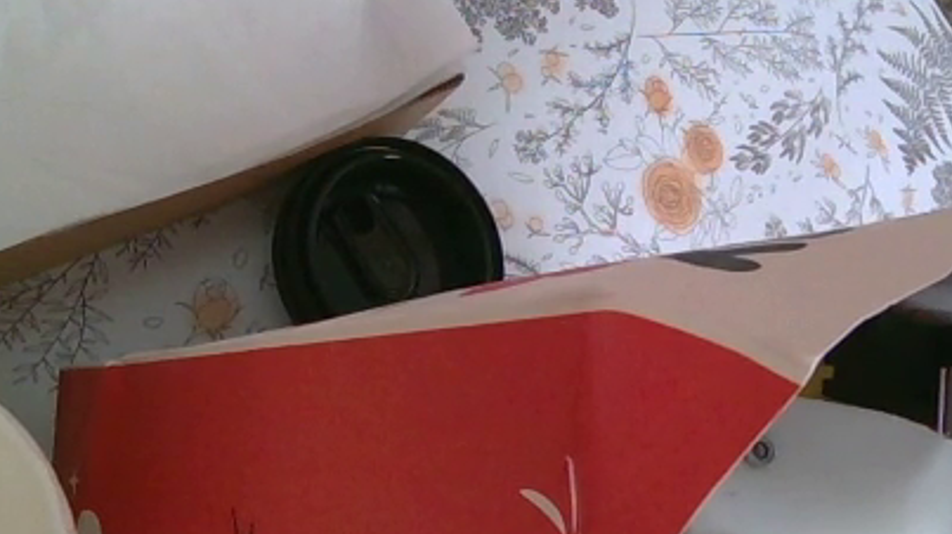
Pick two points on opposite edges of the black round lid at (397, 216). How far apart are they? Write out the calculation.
Actual size ≈ 8.5 cm
Edge pixels: (273, 245), (482, 198)
Apparent size = √((482 - 273)² + (245 - 198)²) = 214 px
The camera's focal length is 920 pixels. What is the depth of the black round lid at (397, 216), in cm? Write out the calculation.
Depth = focal length · actual size / apparent size = 920 · 8.5 / 214 = 36.5 cm
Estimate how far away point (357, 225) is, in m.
0.355
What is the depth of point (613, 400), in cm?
8.7
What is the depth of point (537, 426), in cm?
10.1
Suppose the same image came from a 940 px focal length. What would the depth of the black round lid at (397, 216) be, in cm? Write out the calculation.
Depth = focal length · actual size / apparent size = 940 · 8.5 / 214 = 37.3 cm
